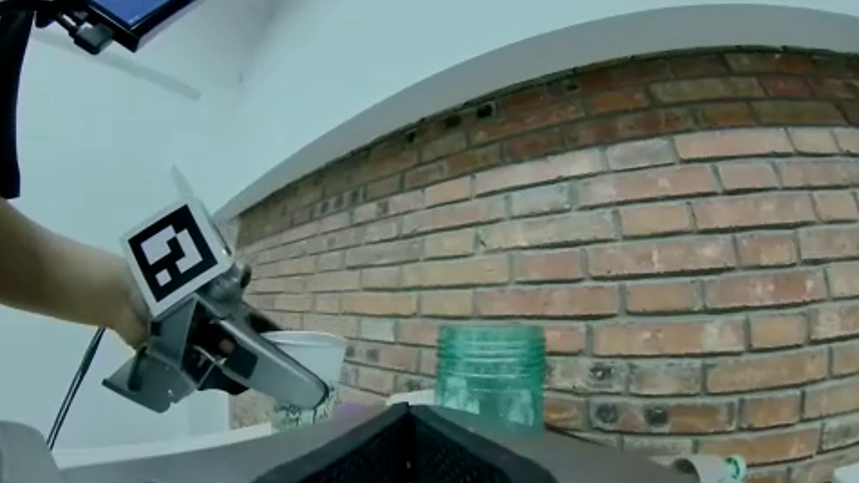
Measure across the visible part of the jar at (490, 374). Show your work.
Actual size ≈ 5.6 cm
Opposite edges: (437, 371), (544, 377)
Apparent size = sqrt((544 - 437)^2 + (377 - 371)^2) = 107 px
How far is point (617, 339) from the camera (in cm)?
33.7
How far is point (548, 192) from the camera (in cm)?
43.0
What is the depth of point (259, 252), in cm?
100.9
